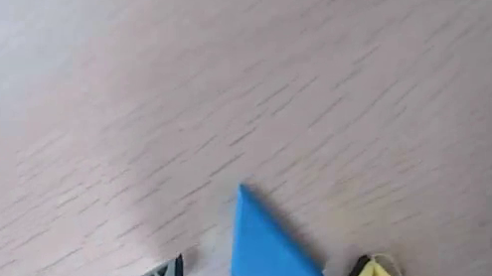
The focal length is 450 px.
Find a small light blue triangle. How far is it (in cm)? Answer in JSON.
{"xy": [260, 256], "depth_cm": 11.1}
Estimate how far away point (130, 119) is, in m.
0.102
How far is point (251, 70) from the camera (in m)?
0.097
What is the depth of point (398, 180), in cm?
10.3
